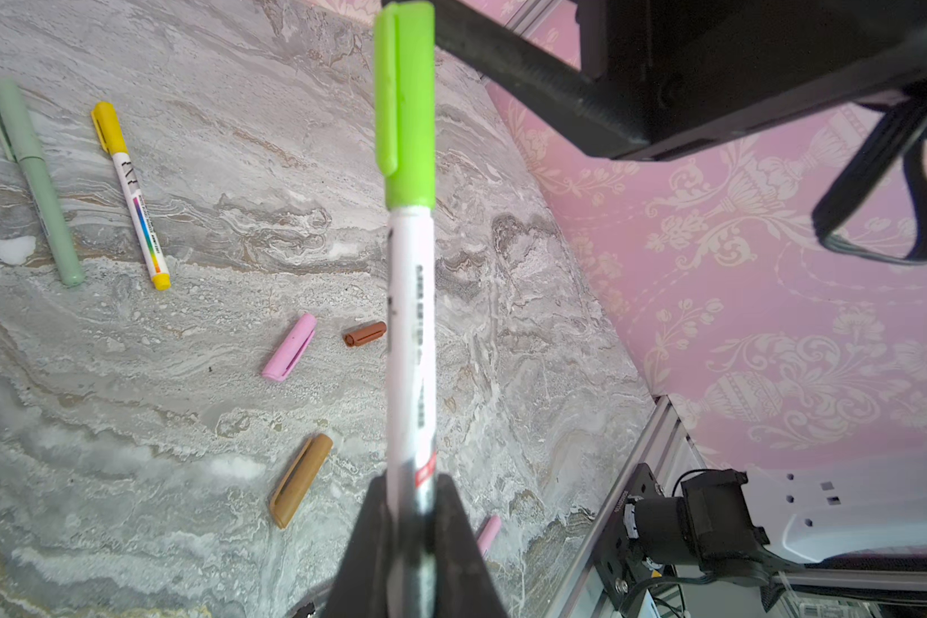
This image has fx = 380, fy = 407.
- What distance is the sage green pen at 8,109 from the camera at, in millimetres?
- 239 millimetres
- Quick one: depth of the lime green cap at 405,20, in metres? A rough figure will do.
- 0.08 metres
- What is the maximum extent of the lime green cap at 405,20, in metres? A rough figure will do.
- 0.04 metres
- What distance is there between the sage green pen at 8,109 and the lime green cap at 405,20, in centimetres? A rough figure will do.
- 30 centimetres
